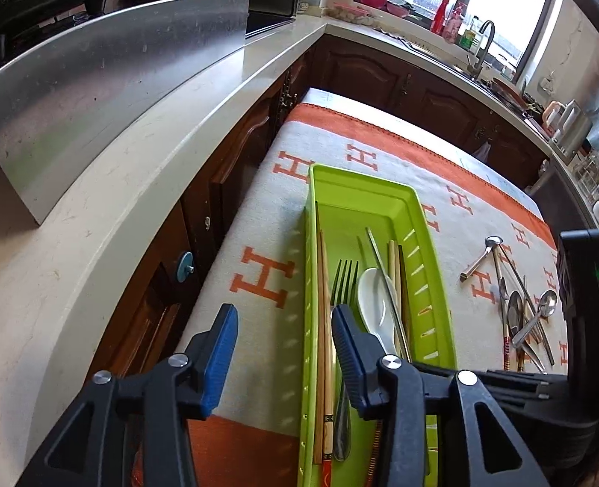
Input: How far is pixel (222, 42) from me, looking through this camera? In metres, please. Leave out the unit.
Output: 0.230
Input: What's the distance from my viewpoint to pixel (302, 317)? In metres, please. Leave out the unit.
Output: 0.205
Input: Give the depth of pixel (466, 376) relative to the camera. In metres, please. Leave out the unit.
Output: 0.066
Input: Compared with pixel (269, 221), is pixel (96, 256) farther from the camera?
Output: Nope
